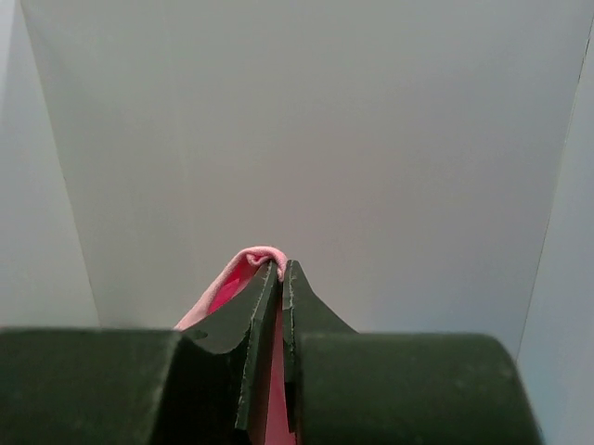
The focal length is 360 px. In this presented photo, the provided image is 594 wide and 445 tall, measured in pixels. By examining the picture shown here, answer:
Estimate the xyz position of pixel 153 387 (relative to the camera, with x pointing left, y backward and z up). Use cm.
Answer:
(1.2, -3.0, -1.3)

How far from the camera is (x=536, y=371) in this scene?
0.704 m

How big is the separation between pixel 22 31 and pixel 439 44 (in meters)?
0.975

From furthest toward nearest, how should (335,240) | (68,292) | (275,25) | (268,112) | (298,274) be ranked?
(68,292)
(335,240)
(268,112)
(275,25)
(298,274)

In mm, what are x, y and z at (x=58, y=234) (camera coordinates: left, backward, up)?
(677, -1018, -17)

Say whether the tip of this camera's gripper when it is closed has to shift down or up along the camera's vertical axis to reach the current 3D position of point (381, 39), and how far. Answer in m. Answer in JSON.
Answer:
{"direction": "up", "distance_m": 0.375}

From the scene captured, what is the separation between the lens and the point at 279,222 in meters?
0.889

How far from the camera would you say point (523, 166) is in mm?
693

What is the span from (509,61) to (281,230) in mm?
574

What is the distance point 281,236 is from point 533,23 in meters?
0.644

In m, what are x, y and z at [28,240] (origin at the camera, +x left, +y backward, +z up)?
(0.702, -0.937, -0.033)

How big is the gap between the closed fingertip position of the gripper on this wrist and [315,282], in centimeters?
78.2

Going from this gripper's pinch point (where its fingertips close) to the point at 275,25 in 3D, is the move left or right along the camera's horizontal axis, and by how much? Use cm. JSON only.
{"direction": "left", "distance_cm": 3.8}

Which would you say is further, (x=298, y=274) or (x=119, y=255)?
(x=119, y=255)

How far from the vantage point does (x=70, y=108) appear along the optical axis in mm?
942

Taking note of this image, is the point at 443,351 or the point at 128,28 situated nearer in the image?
the point at 443,351

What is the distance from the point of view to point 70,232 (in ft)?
3.469

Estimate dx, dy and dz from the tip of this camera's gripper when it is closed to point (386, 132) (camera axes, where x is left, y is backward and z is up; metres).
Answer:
(-0.189, -0.595, 0.214)

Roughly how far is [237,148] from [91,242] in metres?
0.584

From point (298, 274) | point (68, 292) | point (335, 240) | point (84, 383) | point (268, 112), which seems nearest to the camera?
point (84, 383)

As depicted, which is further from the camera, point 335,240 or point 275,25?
point 335,240

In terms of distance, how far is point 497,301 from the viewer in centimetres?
79.8

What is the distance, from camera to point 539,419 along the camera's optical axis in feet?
2.179

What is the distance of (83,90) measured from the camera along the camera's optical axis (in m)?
0.912

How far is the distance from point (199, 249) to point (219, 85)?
16.88 inches

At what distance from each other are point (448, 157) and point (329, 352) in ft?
2.536

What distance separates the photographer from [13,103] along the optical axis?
877 mm
